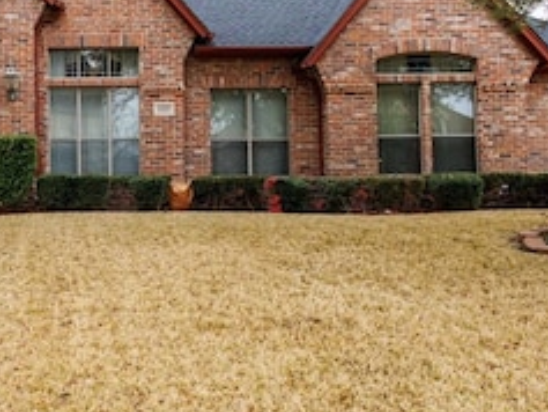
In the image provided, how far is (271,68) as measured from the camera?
46.2ft

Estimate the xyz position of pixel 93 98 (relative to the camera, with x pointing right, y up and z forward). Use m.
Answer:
(-3.72, 2.23, 12.64)

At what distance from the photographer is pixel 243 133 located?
1407cm

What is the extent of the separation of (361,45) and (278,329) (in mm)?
10051

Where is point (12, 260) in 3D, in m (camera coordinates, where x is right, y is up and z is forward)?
(-2.89, -0.62, 6.66)

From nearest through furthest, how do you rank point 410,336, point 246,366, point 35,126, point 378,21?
point 246,366 < point 410,336 < point 35,126 < point 378,21

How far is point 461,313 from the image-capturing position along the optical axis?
582cm

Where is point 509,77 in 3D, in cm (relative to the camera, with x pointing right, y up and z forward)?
(468, 275, 1504)

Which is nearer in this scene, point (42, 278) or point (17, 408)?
point (17, 408)

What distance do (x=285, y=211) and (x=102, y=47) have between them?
4924mm

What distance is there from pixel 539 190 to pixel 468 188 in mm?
2061

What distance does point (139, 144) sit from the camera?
1283 cm

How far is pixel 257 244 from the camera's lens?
8296 mm

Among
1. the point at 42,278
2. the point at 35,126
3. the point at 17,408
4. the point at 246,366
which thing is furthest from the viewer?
the point at 35,126

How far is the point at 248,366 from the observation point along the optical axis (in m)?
4.20

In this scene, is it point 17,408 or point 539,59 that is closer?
point 17,408

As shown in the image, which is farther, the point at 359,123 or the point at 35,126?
the point at 359,123

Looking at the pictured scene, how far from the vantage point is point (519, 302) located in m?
6.38

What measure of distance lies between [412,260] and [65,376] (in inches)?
194

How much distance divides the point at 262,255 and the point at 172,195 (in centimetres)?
514

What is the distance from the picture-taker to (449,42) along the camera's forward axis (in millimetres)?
14488

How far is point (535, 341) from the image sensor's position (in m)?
5.28

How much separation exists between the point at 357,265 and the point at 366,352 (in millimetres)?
2821
